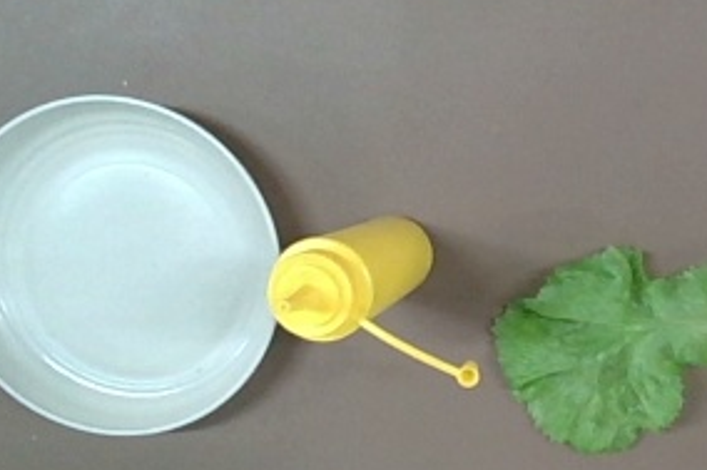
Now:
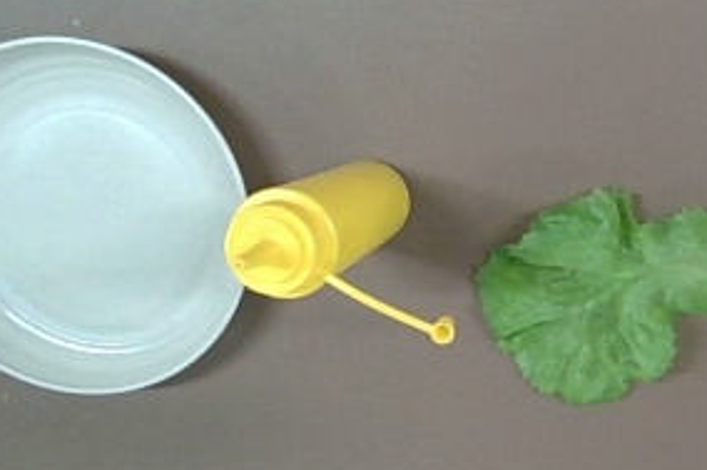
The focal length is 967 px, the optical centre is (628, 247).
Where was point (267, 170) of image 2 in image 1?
[298, 223]
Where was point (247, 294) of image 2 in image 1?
[279, 339]
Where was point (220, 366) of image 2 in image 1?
[244, 410]
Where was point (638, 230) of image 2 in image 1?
[648, 285]
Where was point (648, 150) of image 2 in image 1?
[659, 211]
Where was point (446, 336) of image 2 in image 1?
[471, 380]
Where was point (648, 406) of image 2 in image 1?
[655, 455]
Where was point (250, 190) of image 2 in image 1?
[285, 241]
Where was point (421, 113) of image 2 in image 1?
[446, 172]
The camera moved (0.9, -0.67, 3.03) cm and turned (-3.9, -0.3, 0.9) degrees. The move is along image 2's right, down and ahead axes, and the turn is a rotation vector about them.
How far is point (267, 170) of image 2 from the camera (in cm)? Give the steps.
Match in image 1: (298, 223)
Lens distortion: small
Corrected for the turn = (298, 223) rotated by (3.9, 0.3, -0.9) degrees = (302, 162)
Disparity in x = 302 - 267 = 35 px
Pixels from centre = 302 - 628 = -326 px
Depth = (focal length * move right - pixels from centre * move ahead) / disparity = (967 * 0.9 - (-326) * 3.03) / 35 = (870.3 - (-987.78)) / 35 = 1858.08 / 35 = 53.1 cm
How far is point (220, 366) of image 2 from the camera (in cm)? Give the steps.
Match in image 1: (244, 410)
Lens distortion: small
Corrected for the turn = (244, 410) rotated by (3.9, 0.3, -0.9) degrees = (255, 349)
Disparity in x = 255 - 220 = 35 px
Pixels from centre = 255 - 628 = -373 px
Depth = (focal length * move right - pixels from centre * move ahead) / disparity = (967 * 0.9 - (-373) * 3.03) / 35 = (870.3 - (-1130.19)) / 35 = 2000.49 / 35 = 57.2 cm
